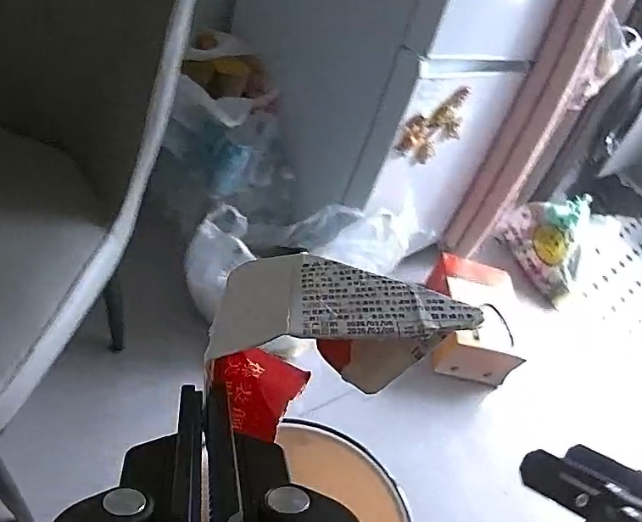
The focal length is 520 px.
**Question:** From this vantage point, how far off is the spot at column 132, row 104? Report lengths in centimeters. No need to be exact. Reply in plain English.
**Answer:** It's about 50 cm away.

**Question:** Tell me the distance between the camera and the spot at column 381, row 126. Report lengths in centimeters. No need to be exact. Reply in plain English.
**Answer:** Looks like 91 cm.

**Question:** What distance separates the spot at column 519, row 492 from the camera? Report lengths in centimeters. No need to be exact. Reply in plain English.
**Answer:** Close to 100 cm.

**Question:** Between the spot at column 395, row 212 and the spot at column 220, row 288, what's closest to the camera? Reply in plain English.
**Answer:** The spot at column 220, row 288 is closer.

**Question:** how far away is the spot at column 69, row 482 from the camera in this shot
Report lengths in centimeters. No need to be exact. Reply in plain English.
**Answer:** 72 cm from the camera.

**Question:** If you measured straight from the spot at column 220, row 288 to the spot at column 132, row 104 with a ruler, what would you get? Report lengths in centimeters. No need to be exact. Reply in plain English.
**Answer:** My estimate is 45 cm.

**Question:** Give the depth of the spot at column 580, row 300 relative to the camera. Report lengths in centimeters. No need to be exact. Reply in plain English.
**Answer:** I'd say 151 cm.

**Question:** What distance is there between the spot at column 395, row 212 and the spot at column 519, row 492? Report lengths in centimeters. No need to be exact. Reply in plain English.
**Answer:** Around 66 cm.

